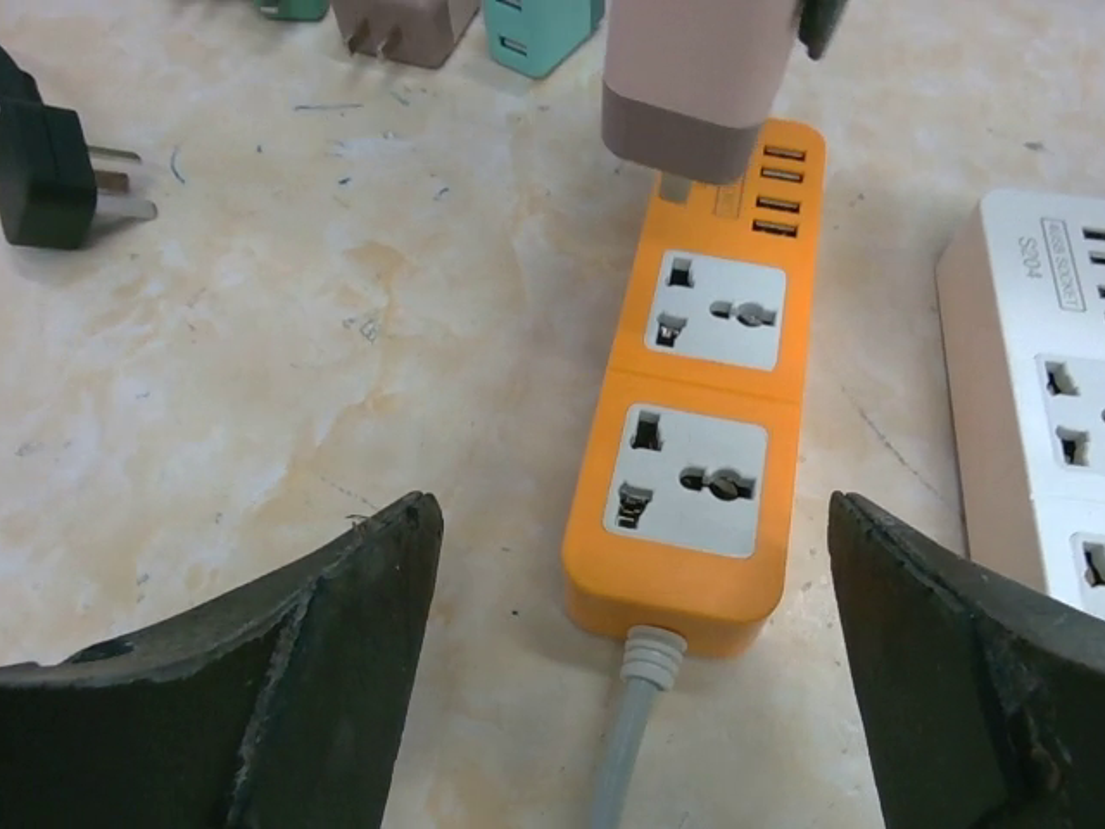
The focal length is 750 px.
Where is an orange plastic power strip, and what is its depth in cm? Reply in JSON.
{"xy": [698, 591], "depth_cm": 15.7}
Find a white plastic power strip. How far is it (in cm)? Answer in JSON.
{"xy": [1100, 513], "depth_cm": 17.0}
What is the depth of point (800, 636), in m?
0.186
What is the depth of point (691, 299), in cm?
19.5
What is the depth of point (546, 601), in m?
0.188
